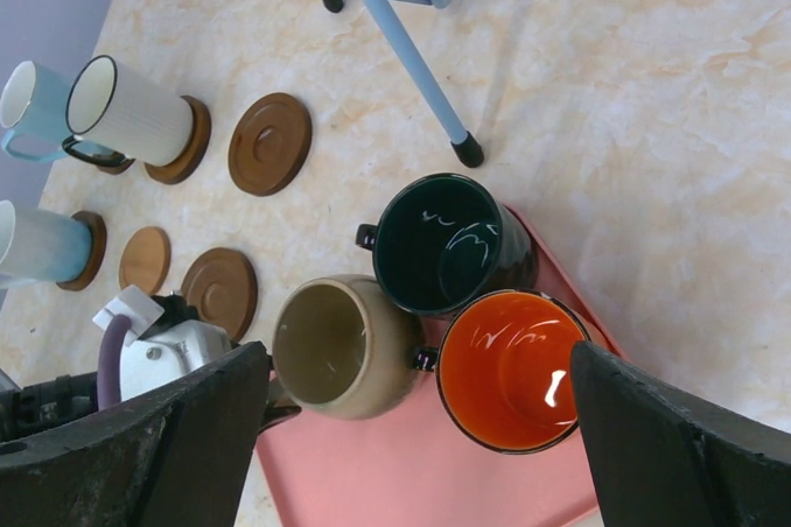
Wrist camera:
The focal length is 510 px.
[request] Rotate this picture by 180°. Which side is the beige cup at (347, 337) on relative to the orange cup at (498, 362), left or right?
[reply] right
[request] Which direction, right or left, do you sweep the orange cup at (498, 362) to get it closer to the gripper, as the camera sees it?
[reply] left
[request] Would telling the robot to swing its gripper rightward in the camera frame send it toward it or away from it, with respect to the beige cup at (347, 337)?
[reply] away from it
